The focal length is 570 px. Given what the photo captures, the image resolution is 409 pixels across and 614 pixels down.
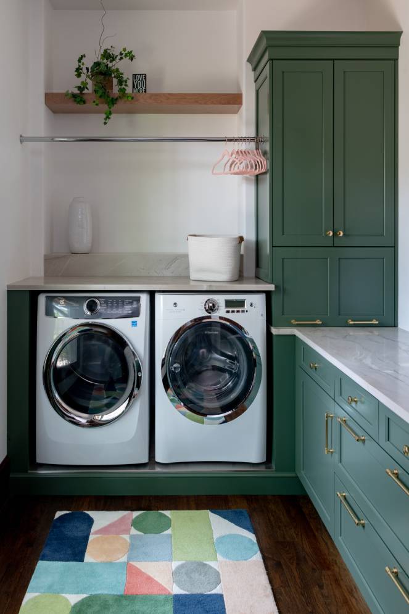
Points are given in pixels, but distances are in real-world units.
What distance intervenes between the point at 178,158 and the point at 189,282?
103cm

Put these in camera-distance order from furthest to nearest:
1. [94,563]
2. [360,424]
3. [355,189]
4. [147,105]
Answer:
[147,105]
[355,189]
[94,563]
[360,424]

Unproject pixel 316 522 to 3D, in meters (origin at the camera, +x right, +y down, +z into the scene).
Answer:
(0.51, 0.99, 2.60)

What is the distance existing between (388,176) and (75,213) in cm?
181

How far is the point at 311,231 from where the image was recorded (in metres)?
2.84

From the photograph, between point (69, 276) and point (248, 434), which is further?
point (69, 276)

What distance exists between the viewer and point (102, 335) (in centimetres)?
284

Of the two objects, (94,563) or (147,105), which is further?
(147,105)

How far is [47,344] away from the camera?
112 inches

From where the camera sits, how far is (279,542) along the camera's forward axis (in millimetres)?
2426

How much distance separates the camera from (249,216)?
3355mm

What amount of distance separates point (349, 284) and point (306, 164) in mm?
635

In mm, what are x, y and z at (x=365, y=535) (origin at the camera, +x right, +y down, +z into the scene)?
(497, 705, 1755)

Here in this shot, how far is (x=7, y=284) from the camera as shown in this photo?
2.87 metres

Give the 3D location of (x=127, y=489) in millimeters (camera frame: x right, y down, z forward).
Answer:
(-392, 925, 2889)

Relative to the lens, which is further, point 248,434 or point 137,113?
point 137,113

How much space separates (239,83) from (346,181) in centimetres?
112

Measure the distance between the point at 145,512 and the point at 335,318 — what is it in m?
1.33

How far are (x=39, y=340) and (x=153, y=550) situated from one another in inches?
45.6

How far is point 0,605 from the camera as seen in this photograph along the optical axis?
1.98 metres

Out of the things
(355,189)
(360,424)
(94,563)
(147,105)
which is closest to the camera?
(360,424)

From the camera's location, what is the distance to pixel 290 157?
9.28 ft

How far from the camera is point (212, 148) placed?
141 inches
